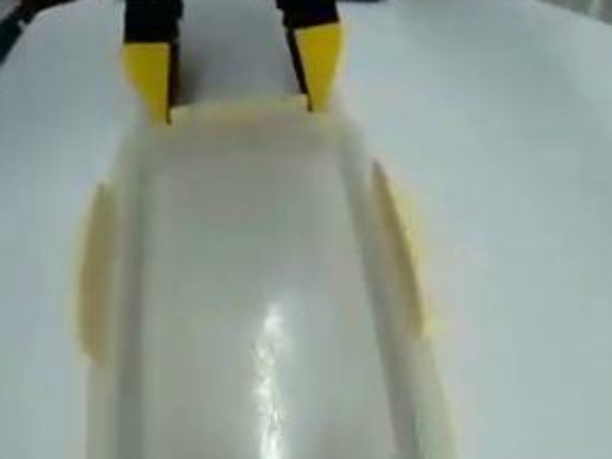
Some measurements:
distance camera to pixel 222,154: 19.4 cm
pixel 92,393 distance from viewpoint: 14.4 cm
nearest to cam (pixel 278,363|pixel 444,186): pixel 278,363
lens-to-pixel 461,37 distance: 31.9 cm
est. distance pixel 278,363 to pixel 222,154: 9.8 cm
